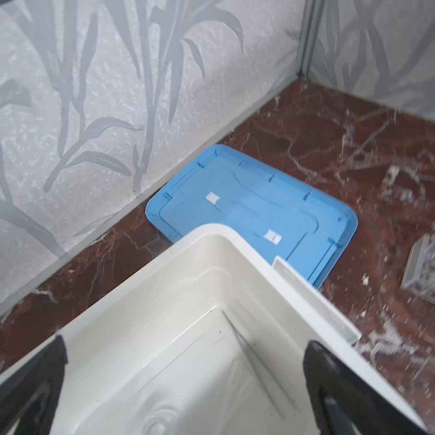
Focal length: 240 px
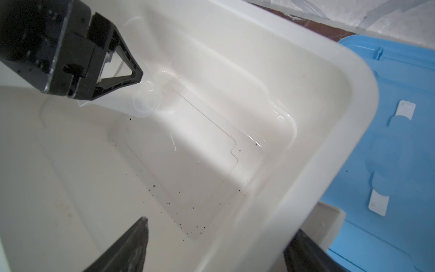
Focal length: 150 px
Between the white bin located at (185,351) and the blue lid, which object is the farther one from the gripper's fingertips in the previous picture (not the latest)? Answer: the blue lid
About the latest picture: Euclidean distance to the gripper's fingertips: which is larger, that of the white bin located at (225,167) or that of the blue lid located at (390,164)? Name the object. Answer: the blue lid
